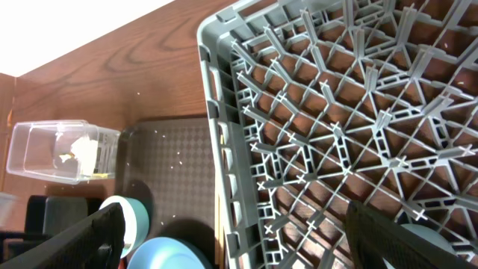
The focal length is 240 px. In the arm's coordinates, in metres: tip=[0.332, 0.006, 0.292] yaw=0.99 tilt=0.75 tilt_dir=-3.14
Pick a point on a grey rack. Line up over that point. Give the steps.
Grey rack: at (339, 78)
Spot straight below the gripper: (328, 189)
Offset right in the image ≈ 0.024 m
Offset up in the image ≈ 0.164 m
Image right, in the arm's axes = (cos(yaw), sin(yaw)) = (cos(0.99), sin(0.99)) = (0.549, 0.836)
Image up, in the arm's axes = (-sin(yaw), cos(yaw)) = (-0.836, 0.549)
Move = offset right · image right + offset up · image up = 0.024 · (0.549, 0.836) + 0.164 · (-0.836, 0.549) = (-0.124, 0.110) m
Goal = tip + move = (0.332, 0.006) + (-0.124, 0.110) = (0.208, 0.116) m
Length of the move = √((-0.124)² + 0.110²) = 0.166 m
Lined up to begin with (within 0.02 m)? 0.166 ≥ 0.02, so no
